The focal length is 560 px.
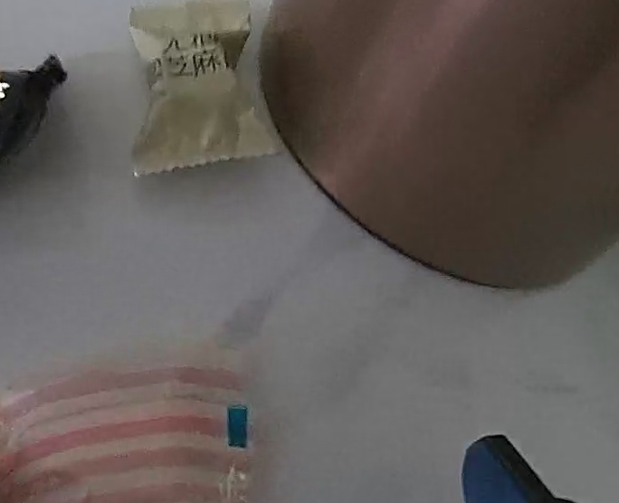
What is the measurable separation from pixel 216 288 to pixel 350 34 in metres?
0.07

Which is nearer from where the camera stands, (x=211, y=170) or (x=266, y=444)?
(x=266, y=444)

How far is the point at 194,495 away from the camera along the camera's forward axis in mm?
101

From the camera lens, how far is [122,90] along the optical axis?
0.530ft

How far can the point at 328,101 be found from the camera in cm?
14.0

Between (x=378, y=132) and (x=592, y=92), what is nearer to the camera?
(x=592, y=92)

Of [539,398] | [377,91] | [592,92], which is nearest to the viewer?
[592,92]

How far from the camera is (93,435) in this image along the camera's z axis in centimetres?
10.3

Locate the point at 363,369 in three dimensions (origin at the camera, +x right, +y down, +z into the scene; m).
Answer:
(0.014, 0.030, 0.142)

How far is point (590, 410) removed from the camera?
0.15 metres

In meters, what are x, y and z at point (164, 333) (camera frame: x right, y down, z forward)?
(-0.035, 0.020, 0.132)

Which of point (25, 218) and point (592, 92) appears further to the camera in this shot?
point (25, 218)

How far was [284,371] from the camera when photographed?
0.14 metres

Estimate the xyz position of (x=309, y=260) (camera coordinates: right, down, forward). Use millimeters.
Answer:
(0, 3, 151)

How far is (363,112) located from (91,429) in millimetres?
95

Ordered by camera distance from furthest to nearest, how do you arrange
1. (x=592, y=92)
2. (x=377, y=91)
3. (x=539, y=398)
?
(x=539, y=398) → (x=377, y=91) → (x=592, y=92)

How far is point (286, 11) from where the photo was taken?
0.15 meters

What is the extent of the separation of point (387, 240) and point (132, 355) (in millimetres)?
76

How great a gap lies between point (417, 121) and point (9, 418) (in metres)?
0.12

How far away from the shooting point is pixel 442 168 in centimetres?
13.0

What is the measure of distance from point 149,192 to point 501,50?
98 millimetres

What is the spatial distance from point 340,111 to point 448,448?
91 mm

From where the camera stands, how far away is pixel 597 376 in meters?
0.16
